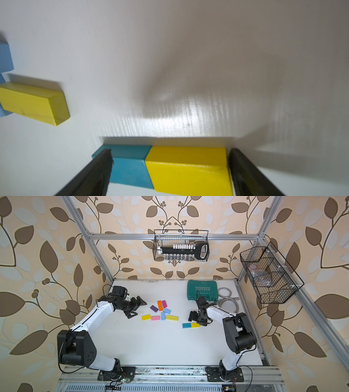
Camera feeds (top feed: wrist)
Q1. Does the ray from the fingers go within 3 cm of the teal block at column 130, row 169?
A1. Nope

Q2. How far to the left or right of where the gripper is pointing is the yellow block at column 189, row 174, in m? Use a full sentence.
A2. To line the gripper up with the yellow block at column 189, row 174, it needs to move 0.014 m right.

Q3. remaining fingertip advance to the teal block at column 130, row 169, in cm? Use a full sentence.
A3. The forward offset of the teal block at column 130, row 169 from the gripper's fingertips along the tool axis is 0.8 cm.

